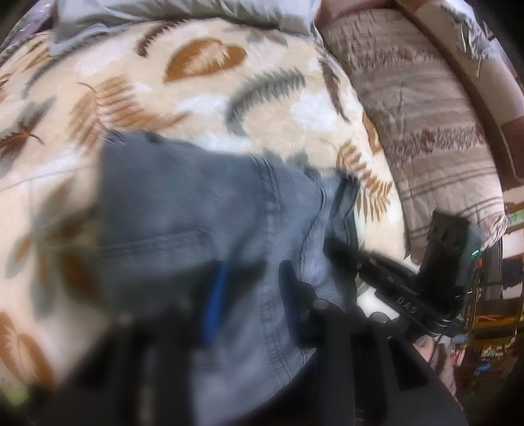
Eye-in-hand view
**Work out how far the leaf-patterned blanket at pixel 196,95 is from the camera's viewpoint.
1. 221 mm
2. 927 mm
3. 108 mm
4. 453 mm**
1

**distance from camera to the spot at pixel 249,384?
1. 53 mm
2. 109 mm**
2

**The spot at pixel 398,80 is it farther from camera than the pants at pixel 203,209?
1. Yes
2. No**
1

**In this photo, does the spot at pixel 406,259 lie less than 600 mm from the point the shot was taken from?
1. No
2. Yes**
2

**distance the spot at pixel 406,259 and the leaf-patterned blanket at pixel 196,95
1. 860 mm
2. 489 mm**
2

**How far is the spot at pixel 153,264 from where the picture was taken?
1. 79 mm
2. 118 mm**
2

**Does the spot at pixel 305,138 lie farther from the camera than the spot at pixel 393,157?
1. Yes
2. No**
2

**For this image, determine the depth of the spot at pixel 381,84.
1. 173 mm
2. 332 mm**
2

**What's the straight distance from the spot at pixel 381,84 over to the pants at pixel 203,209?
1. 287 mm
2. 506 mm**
2

